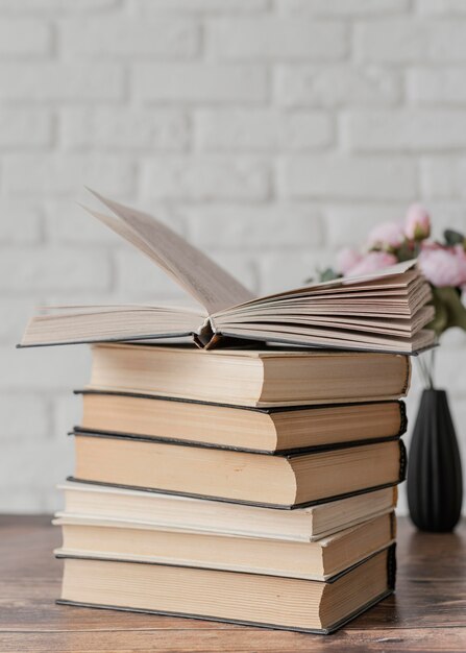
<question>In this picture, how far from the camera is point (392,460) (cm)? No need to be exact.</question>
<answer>Its depth is about 93 centimeters.</answer>
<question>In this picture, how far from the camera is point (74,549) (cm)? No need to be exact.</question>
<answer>Its depth is about 89 centimeters.</answer>
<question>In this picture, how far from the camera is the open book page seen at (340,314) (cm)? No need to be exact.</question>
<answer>Its depth is about 84 centimeters.</answer>
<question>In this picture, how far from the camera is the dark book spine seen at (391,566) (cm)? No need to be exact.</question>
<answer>Its depth is about 94 centimeters.</answer>
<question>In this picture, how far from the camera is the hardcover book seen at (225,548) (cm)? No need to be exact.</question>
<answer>Its depth is about 85 centimeters.</answer>
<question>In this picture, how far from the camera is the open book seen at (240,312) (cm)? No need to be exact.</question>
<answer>Its depth is about 83 centimeters.</answer>
